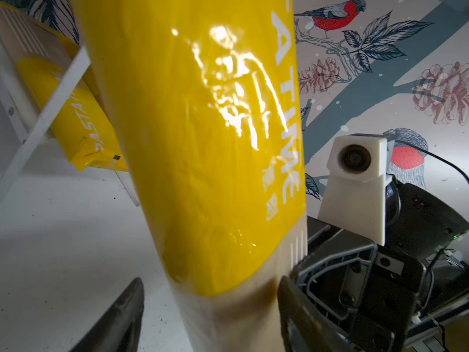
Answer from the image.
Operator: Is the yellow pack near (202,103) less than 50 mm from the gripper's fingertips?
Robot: no
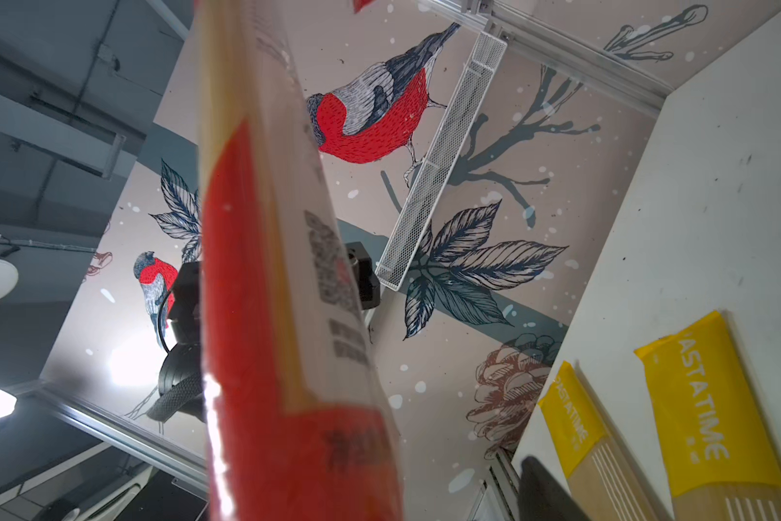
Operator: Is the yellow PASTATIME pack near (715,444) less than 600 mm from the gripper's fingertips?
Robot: yes
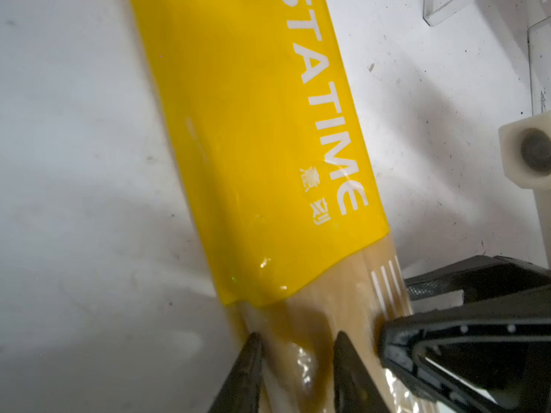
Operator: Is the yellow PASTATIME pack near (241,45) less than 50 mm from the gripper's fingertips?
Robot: no
